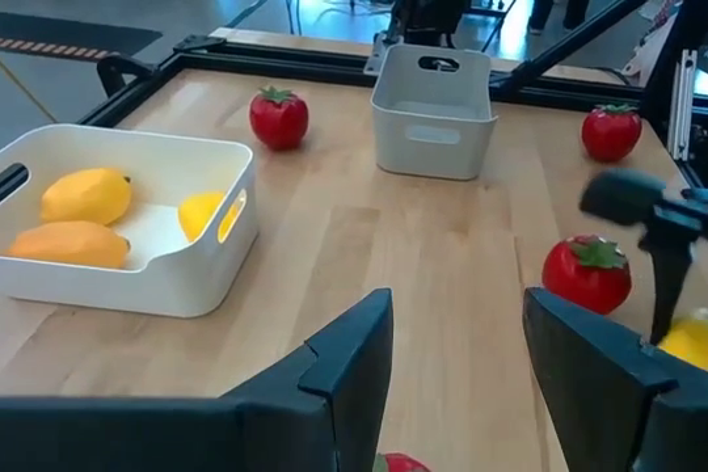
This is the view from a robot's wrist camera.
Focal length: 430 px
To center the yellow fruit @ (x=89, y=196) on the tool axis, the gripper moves 29.4cm left and 3.2cm down.
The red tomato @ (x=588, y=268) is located 24.7cm from the end effector's fingertips.
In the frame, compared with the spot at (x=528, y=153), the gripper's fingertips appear lower.
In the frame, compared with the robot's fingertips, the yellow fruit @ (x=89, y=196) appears higher.
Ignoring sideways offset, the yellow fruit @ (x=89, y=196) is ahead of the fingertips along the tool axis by 25.6cm.
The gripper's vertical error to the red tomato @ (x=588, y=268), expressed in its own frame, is 7.6cm down.
